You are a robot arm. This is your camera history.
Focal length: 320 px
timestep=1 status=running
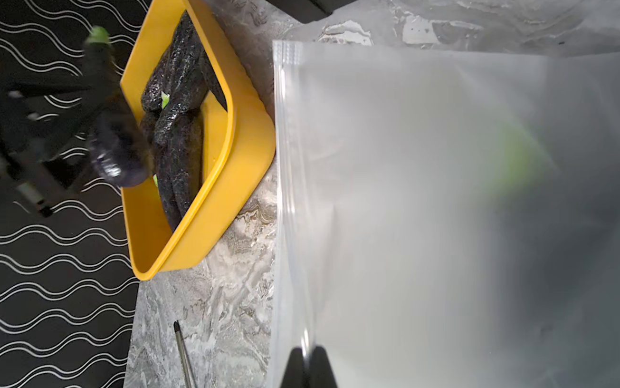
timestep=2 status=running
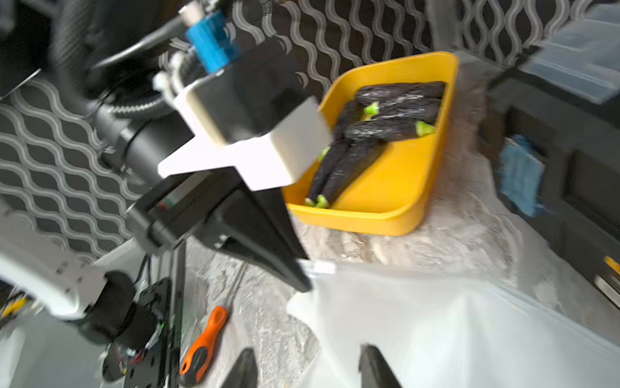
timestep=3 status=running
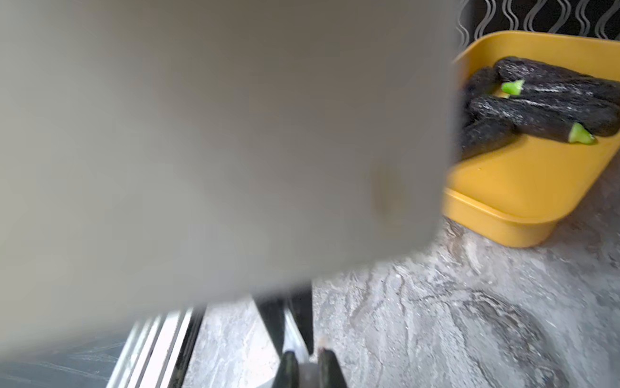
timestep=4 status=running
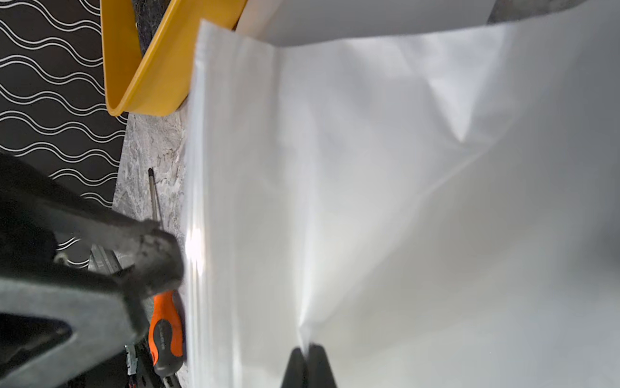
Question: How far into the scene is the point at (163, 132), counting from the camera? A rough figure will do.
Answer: Roughly 440 millimetres

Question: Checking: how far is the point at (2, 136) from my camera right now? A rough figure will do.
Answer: Roughly 499 millimetres

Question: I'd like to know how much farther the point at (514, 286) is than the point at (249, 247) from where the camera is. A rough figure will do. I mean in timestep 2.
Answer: Roughly 152 millimetres

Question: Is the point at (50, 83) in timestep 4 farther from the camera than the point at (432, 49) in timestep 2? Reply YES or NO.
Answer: NO

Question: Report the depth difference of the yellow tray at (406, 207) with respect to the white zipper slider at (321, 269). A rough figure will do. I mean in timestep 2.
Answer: Roughly 204 millimetres

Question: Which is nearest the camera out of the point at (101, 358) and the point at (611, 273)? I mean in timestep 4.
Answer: The point at (101, 358)

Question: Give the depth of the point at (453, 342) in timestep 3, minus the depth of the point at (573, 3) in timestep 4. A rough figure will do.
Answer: 188 millimetres

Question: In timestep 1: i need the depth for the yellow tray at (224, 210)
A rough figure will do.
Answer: Roughly 334 millimetres

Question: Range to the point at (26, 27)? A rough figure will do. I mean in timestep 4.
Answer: Roughly 483 millimetres

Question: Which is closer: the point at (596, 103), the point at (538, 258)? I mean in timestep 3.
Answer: The point at (538, 258)

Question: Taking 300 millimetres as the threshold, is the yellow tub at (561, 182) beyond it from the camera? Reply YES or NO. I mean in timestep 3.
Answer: YES

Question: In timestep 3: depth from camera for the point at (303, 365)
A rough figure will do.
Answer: Roughly 88 millimetres

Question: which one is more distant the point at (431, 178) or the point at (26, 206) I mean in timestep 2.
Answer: The point at (26, 206)

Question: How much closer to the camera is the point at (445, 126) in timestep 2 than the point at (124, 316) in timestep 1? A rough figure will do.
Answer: 101 millimetres

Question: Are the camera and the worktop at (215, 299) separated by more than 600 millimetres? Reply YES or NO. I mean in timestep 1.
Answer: NO

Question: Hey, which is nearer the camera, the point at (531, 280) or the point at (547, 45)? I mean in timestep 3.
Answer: The point at (531, 280)

